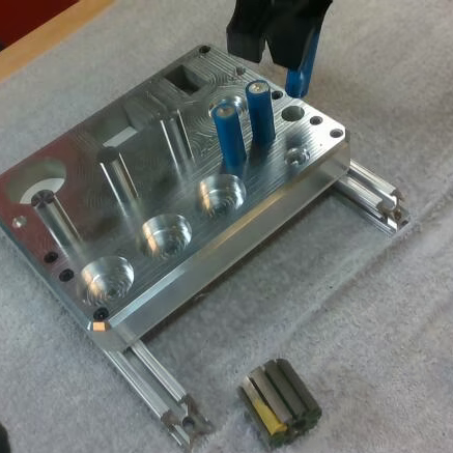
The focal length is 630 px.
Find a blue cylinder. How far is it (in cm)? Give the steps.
Position in the image: (259, 98)
Endpoints: (256, 81), (264, 145)
Apparent span = sqrt((264 - 256)**2 + (145 - 81)**2) = 64 px
True span ~ 4.7 cm
Distance = focal length * true span / apparent span = 630 * 4.7 / 64 = 46.3 cm
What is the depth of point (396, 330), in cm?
43.1
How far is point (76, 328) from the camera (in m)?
0.469
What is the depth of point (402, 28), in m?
0.607
